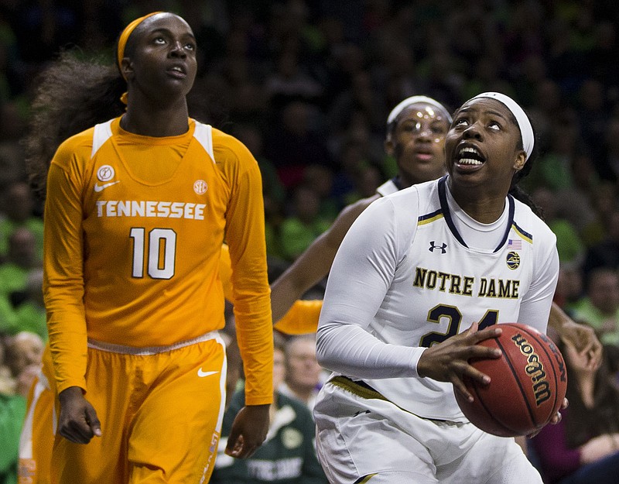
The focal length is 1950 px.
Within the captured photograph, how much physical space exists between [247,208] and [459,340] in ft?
5.25

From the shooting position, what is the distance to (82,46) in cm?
1830

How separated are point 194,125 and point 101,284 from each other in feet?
2.27

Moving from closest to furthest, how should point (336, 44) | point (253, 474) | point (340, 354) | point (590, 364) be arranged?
point (340, 354) → point (590, 364) → point (253, 474) → point (336, 44)

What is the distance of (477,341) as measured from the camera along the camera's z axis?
17.2ft

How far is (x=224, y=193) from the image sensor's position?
665 cm

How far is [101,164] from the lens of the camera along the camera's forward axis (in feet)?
21.2

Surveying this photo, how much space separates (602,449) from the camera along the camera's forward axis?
1111 cm

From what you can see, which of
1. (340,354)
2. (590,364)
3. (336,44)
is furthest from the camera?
(336,44)

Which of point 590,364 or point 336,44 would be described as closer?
point 590,364

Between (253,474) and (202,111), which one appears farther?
(253,474)

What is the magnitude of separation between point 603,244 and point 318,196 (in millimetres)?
2628

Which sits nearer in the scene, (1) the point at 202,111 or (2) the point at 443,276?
(2) the point at 443,276

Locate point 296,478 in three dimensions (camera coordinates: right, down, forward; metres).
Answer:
(-0.07, 1.30, 10.68)

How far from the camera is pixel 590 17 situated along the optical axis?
2299 centimetres

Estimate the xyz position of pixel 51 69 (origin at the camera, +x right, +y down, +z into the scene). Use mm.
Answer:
(-1139, -761, 8616)

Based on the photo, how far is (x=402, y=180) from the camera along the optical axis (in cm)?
859

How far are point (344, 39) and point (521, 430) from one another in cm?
1709

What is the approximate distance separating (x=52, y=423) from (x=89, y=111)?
1.61 meters

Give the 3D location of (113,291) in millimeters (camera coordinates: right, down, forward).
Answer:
(-647, 163, 6443)

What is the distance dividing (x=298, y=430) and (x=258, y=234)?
417 centimetres

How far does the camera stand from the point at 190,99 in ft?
27.1

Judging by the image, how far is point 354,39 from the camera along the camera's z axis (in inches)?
894
